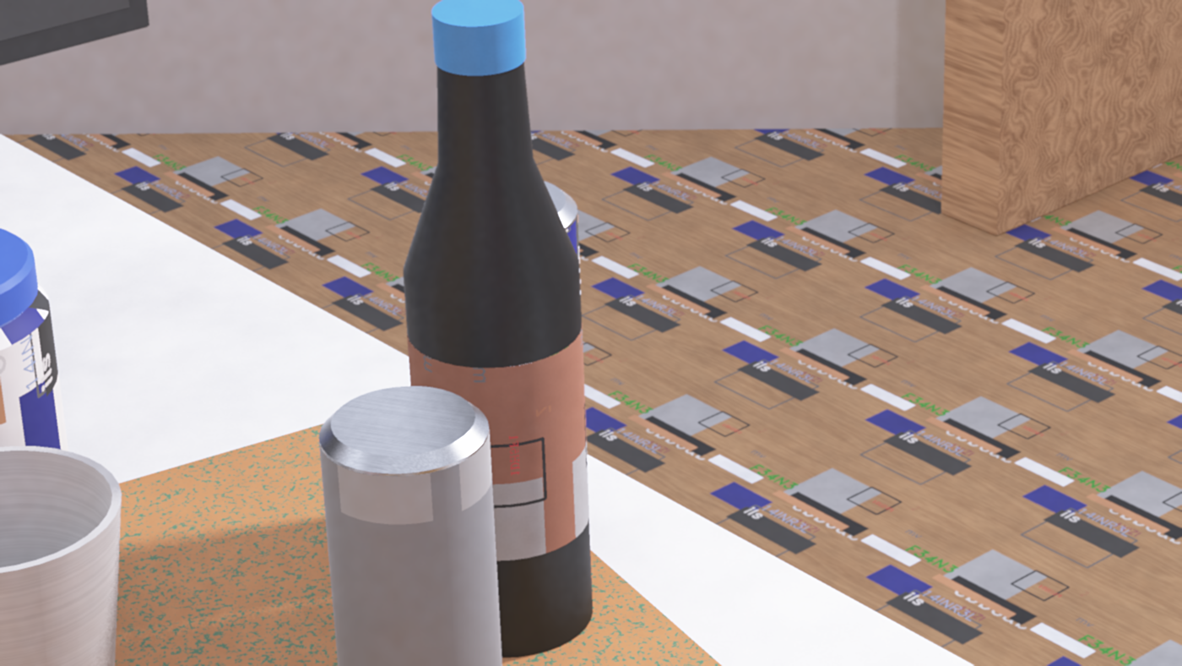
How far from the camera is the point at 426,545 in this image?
94.4 cm

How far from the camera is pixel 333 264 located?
11.548 ft

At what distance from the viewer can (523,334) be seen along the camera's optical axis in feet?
3.34

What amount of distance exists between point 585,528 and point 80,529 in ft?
0.58

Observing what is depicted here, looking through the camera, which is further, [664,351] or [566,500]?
[664,351]

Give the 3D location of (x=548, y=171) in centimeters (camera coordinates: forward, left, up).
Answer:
(373.2, 5.2, 19.6)

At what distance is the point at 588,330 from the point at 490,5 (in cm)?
235.5

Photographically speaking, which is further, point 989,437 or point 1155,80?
point 1155,80

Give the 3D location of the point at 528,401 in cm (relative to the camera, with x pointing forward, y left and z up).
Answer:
(103.1, 2.1, -2.3)

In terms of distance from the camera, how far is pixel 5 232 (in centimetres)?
106.3

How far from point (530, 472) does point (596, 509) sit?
126 millimetres

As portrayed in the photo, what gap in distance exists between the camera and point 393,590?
95.0 centimetres

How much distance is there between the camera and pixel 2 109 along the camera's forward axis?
12.714 feet

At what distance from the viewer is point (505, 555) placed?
1.06 metres

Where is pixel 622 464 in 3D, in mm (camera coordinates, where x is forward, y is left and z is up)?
(3085, -32, -132)

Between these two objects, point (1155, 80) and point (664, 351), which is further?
point (1155, 80)

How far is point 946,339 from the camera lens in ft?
10.84

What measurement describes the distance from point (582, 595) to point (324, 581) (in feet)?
0.34

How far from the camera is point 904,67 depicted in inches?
148.75

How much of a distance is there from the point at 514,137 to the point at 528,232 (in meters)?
0.03

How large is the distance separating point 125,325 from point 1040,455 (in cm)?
187.6

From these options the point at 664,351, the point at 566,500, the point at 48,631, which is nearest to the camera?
the point at 48,631

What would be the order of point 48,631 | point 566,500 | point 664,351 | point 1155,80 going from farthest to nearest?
point 1155,80, point 664,351, point 566,500, point 48,631
